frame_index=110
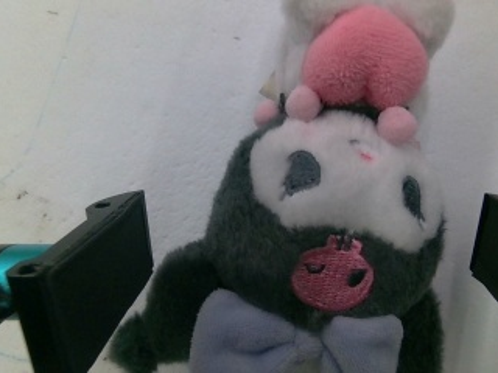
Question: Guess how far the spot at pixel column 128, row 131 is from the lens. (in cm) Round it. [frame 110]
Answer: 15

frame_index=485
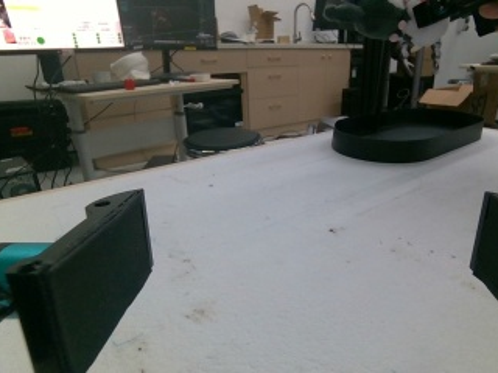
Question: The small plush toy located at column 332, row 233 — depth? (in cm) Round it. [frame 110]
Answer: 7

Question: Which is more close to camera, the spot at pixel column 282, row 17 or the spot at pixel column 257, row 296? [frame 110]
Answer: spot at pixel column 257, row 296

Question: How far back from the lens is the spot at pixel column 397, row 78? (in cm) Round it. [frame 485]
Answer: 314

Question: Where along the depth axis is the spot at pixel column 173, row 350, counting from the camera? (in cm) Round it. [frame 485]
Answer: 17

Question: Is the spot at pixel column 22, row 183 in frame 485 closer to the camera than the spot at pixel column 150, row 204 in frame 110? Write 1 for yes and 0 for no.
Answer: 0

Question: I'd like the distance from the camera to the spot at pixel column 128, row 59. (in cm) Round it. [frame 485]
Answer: 172

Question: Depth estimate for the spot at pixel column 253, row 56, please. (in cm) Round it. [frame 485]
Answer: 272

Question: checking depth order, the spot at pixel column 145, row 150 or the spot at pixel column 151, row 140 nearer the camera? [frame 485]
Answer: spot at pixel column 151, row 140

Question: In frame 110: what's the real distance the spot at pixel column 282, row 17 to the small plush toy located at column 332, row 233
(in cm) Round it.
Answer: 11

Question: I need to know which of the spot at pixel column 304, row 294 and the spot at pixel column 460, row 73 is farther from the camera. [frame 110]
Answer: spot at pixel column 460, row 73

